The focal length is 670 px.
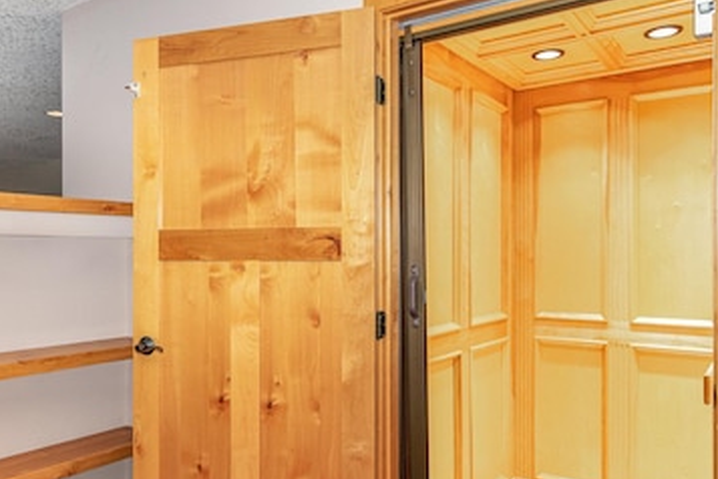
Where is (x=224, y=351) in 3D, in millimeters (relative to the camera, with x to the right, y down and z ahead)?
(-477, 395, 2309)

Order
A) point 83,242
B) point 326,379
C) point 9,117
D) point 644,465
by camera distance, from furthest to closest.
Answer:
point 9,117 > point 644,465 > point 83,242 > point 326,379

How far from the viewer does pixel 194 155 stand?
2.39m

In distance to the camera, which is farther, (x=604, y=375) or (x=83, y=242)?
(x=604, y=375)

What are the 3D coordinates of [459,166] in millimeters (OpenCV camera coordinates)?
(468, -341, 3232)

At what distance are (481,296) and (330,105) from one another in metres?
1.60

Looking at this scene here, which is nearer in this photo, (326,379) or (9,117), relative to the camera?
(326,379)

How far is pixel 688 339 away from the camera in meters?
3.37

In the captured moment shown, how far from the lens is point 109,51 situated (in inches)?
122

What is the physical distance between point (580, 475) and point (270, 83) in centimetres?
264

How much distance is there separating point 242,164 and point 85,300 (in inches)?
44.6

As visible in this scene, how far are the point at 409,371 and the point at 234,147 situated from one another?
989mm

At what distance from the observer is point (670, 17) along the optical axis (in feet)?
9.13

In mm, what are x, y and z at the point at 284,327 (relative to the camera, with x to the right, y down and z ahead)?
(-255, 298, 2237)

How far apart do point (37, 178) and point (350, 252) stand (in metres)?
8.25

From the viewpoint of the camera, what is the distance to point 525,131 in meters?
3.80

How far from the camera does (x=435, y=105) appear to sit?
9.96ft

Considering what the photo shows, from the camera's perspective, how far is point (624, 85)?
11.6 feet

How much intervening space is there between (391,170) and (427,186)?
715 millimetres

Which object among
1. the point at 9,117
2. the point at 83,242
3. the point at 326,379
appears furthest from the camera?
the point at 9,117

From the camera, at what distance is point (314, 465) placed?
2182mm

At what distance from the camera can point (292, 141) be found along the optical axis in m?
2.25
